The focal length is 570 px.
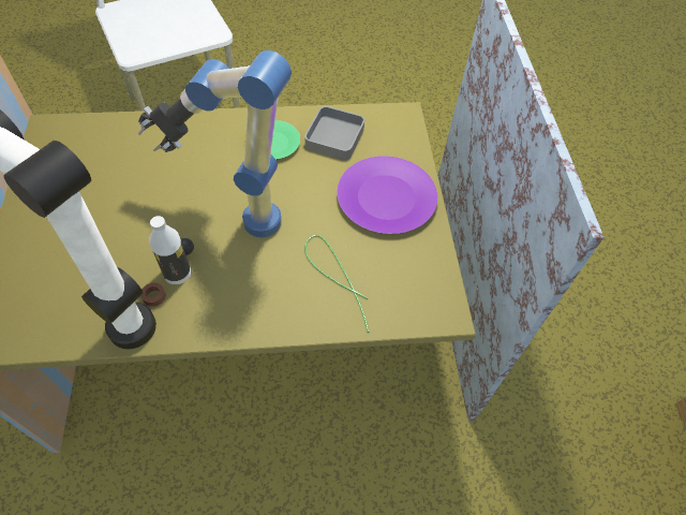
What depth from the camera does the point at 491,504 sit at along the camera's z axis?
170.2 centimetres

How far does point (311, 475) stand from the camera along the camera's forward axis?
5.676ft

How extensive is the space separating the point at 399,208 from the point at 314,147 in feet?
1.01

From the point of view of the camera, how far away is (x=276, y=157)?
62.39 inches

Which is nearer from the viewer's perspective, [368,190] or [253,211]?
[253,211]

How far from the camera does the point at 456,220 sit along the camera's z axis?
1.86 meters

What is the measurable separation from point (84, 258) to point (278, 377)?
102.4 cm

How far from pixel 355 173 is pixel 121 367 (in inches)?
40.80

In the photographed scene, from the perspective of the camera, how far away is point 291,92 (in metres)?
2.69

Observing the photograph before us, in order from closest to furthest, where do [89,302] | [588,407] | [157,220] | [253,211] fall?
[89,302], [157,220], [253,211], [588,407]

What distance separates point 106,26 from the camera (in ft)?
7.17

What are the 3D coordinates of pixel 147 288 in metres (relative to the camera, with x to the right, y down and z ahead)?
(-0.458, 0.072, 1.333)

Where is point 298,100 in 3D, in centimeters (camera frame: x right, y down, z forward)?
(-20.8, -73.6, 266.5)

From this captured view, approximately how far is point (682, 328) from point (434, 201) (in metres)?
1.20

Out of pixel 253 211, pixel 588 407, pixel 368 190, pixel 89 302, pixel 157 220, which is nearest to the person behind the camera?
pixel 89 302

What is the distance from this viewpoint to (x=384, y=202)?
4.991 feet

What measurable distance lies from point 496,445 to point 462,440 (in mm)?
109

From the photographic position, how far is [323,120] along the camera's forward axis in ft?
5.54

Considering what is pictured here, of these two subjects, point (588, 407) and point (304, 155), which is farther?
point (588, 407)

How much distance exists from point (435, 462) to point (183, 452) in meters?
0.78

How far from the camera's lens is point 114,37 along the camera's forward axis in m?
2.15

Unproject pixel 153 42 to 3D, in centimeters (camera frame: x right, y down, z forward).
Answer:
(-71.1, -80.8, 213.9)
